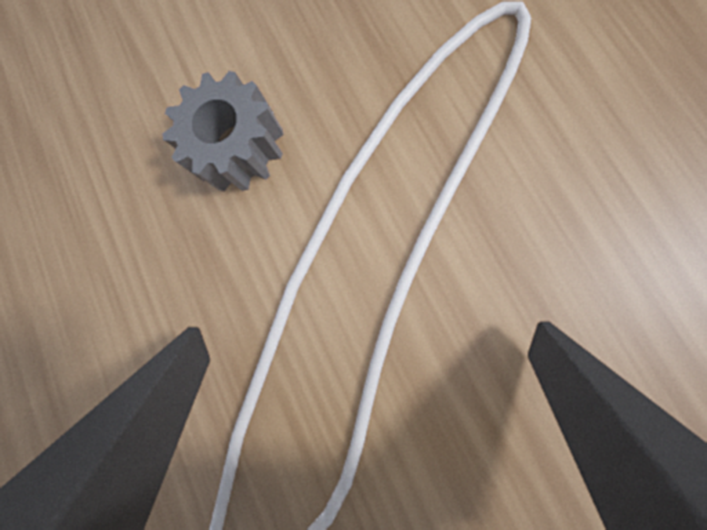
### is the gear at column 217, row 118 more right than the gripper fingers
no

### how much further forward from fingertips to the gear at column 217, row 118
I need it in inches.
Estimated 2.4 inches.

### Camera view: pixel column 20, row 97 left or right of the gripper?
I'm going with left.

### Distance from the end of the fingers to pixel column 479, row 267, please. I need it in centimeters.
roughly 4.7 centimeters

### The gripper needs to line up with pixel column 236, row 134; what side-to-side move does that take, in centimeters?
My estimate is 4.5 centimeters to the left.

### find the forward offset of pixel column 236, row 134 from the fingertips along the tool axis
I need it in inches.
Estimated 1.7 inches.

